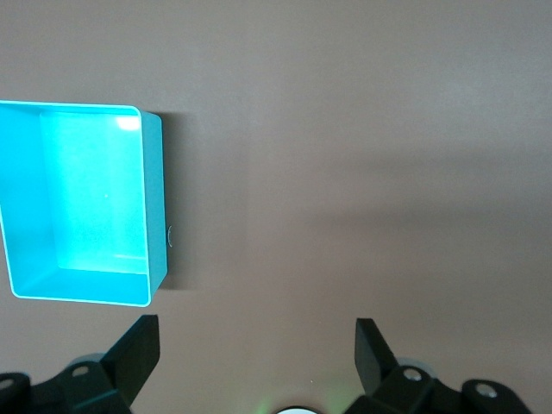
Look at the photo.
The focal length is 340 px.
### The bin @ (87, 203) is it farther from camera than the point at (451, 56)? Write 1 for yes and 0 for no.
1

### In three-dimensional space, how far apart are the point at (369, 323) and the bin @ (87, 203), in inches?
24.7 inches

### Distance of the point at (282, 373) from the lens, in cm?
68.4 centimetres

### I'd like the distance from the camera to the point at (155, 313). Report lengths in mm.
670 millimetres

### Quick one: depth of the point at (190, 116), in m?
0.578 metres

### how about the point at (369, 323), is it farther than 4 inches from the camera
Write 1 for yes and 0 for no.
1

